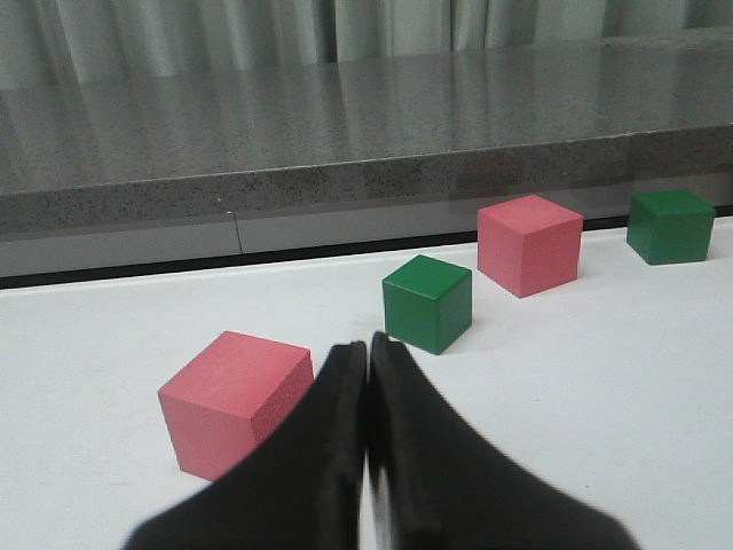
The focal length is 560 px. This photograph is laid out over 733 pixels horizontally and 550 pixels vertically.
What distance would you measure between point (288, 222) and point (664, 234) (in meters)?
0.333

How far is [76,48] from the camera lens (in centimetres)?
100.8

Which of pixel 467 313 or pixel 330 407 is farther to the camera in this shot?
pixel 467 313

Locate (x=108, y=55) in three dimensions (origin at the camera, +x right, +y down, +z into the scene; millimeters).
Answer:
(-477, -357, 1042)

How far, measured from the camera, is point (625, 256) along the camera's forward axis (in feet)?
1.681

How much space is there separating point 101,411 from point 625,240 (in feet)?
1.536

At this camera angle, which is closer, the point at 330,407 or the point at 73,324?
the point at 330,407

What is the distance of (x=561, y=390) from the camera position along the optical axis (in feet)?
1.202

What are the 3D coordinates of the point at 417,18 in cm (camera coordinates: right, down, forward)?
(9.3, -42.9, 105.0)

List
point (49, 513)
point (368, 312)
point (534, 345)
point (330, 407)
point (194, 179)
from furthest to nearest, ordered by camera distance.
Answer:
point (194, 179) → point (368, 312) → point (534, 345) → point (49, 513) → point (330, 407)

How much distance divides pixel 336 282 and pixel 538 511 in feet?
1.480

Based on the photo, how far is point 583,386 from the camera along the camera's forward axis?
1.207 ft

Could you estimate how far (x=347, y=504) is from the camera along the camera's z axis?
0.073 metres

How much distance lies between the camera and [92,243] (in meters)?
0.529

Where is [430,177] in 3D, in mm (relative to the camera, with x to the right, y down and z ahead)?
(58, -67, 521)

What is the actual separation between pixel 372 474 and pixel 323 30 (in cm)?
106.2

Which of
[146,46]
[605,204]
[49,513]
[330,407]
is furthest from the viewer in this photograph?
[146,46]

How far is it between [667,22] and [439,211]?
860 millimetres

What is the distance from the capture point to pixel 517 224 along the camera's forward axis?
45.3 cm

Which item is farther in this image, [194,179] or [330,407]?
[194,179]

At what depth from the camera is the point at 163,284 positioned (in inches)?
20.93

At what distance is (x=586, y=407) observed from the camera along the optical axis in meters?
0.351

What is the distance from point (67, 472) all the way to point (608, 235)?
48.6 cm
